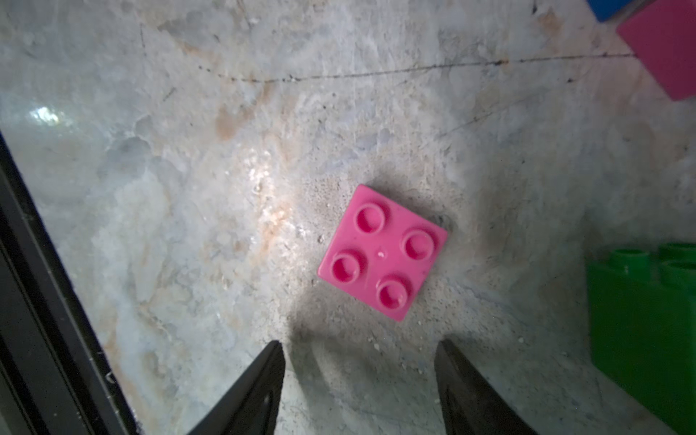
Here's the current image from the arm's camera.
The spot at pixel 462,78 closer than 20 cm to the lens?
Yes
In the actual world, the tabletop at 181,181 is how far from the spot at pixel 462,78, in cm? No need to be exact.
12 cm
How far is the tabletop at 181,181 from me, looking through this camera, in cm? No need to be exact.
10 cm
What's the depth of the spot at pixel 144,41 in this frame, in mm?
95 mm
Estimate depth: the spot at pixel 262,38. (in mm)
91 mm
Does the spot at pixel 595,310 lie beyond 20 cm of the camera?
No
